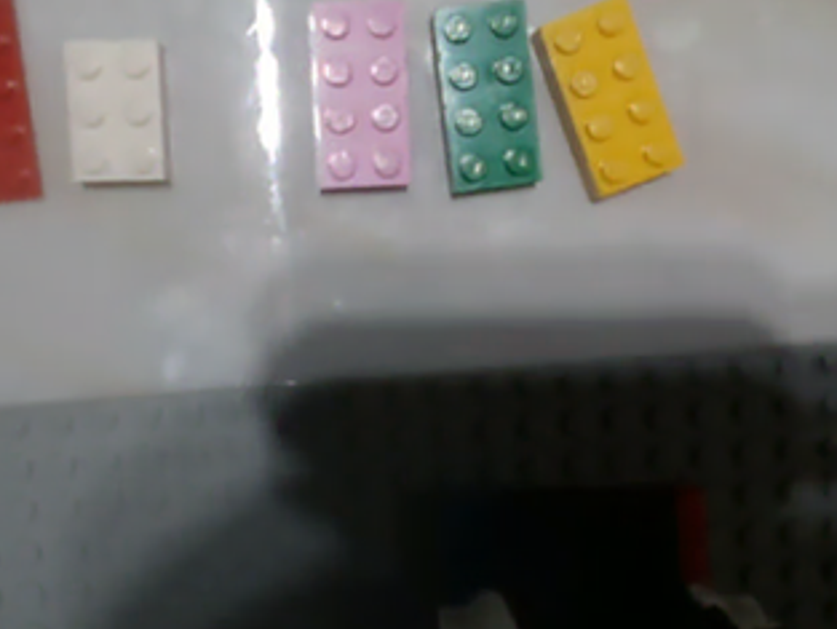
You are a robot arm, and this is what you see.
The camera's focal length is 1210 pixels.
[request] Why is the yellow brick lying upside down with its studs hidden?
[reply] It isn't upside down; the yellow brick's studs are facing up in plain view.
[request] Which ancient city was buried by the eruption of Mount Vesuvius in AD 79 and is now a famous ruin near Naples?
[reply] Pompeii
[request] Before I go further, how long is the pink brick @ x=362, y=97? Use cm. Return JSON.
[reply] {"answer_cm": 3.2}
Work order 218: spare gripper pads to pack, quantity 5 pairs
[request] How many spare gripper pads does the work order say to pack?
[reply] 5 pairs
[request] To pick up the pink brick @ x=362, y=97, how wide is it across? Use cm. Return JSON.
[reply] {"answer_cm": 1.6}
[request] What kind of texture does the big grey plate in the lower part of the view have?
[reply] It is covered with a regular grid of small raised bumps.
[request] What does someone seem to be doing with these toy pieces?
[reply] It looks like toy building bricks are being set out in a row, perhaps to be picked up and put on a baseplate.
